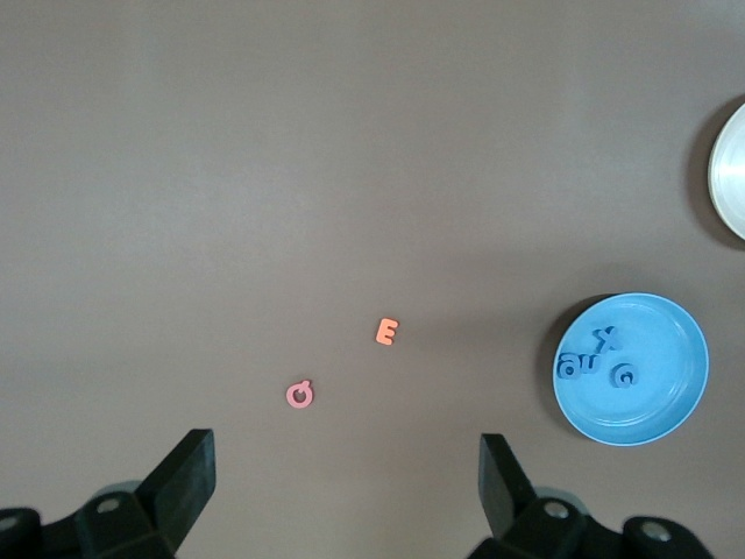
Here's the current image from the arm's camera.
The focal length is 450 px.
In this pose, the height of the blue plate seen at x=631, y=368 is 2.5 cm.
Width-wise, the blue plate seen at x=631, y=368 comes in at 19.0 cm.
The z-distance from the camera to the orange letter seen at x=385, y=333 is 56.9 cm.
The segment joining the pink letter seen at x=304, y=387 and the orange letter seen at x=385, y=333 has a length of 12.5 cm.
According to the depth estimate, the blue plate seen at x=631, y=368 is 57.8 cm from the camera.
